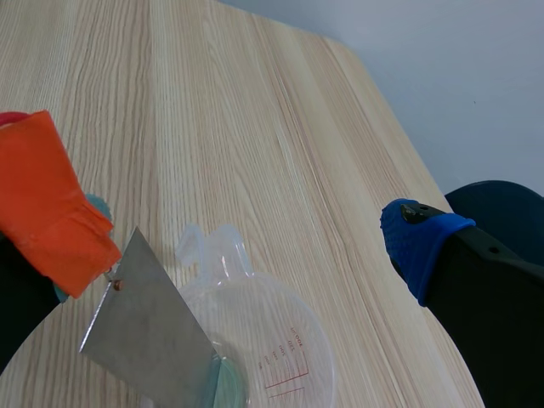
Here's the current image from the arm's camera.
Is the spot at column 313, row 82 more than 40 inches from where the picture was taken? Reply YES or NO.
NO
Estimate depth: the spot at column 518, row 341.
0.066 metres
